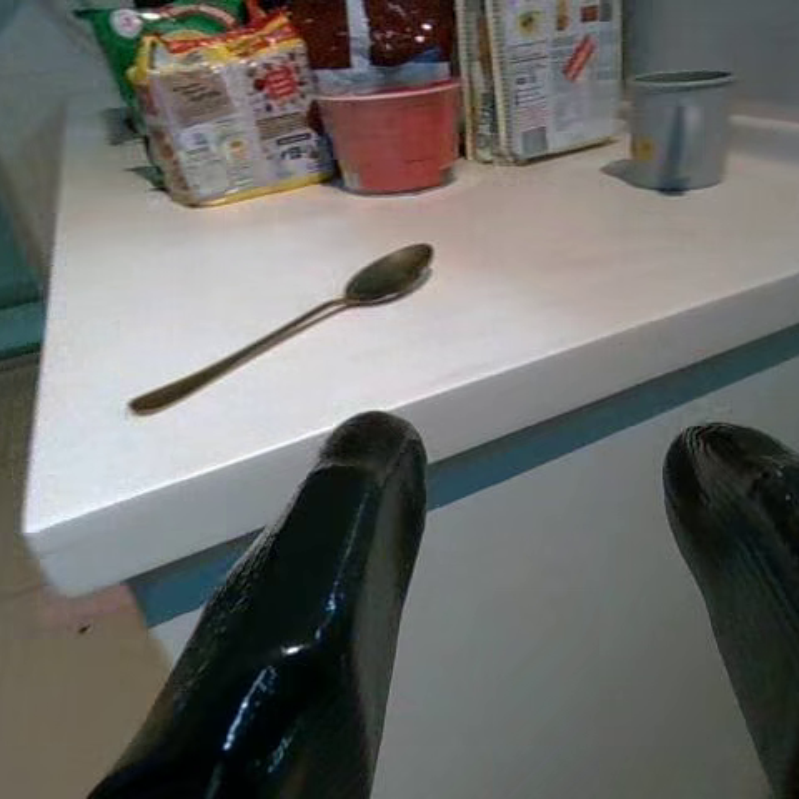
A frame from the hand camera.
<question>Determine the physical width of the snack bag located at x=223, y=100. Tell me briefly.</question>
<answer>The width of the snack bag located at x=223, y=100 is 14.2 centimeters.</answer>
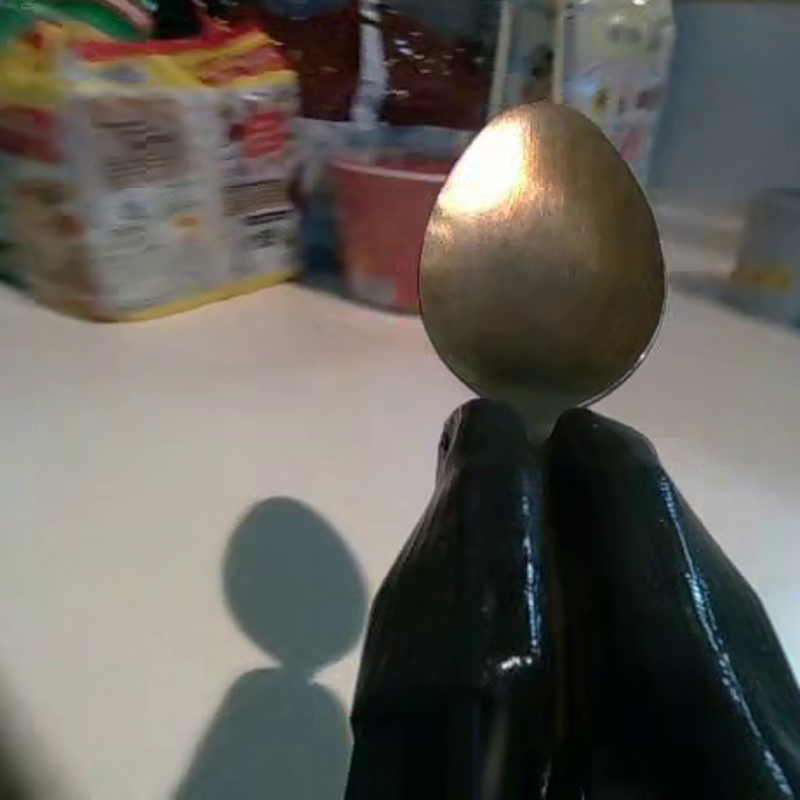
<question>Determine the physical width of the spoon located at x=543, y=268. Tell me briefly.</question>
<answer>The width of the spoon located at x=543, y=268 is 4.6 centimeters.</answer>
